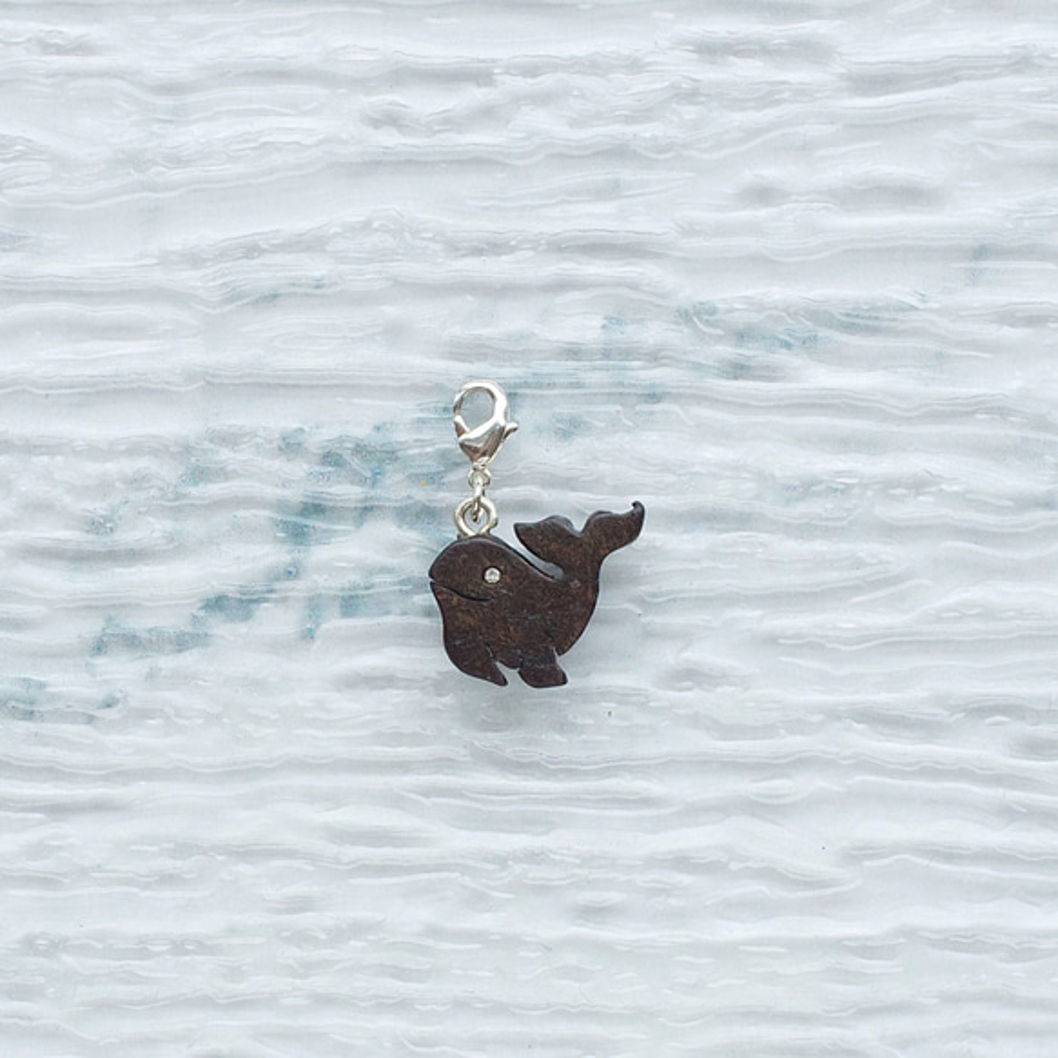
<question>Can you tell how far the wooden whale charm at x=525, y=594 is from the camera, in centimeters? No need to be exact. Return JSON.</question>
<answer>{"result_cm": 25}</answer>
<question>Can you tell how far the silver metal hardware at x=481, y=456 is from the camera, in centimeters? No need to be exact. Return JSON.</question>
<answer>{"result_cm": 26}</answer>
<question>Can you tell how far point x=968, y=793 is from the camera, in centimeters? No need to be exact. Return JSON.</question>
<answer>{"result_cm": 26}</answer>
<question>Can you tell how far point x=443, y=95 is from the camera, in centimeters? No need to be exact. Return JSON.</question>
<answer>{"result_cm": 27}</answer>
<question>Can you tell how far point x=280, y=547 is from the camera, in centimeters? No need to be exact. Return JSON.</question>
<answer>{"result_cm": 27}</answer>
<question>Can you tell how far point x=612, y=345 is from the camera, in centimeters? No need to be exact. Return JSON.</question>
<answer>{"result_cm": 27}</answer>
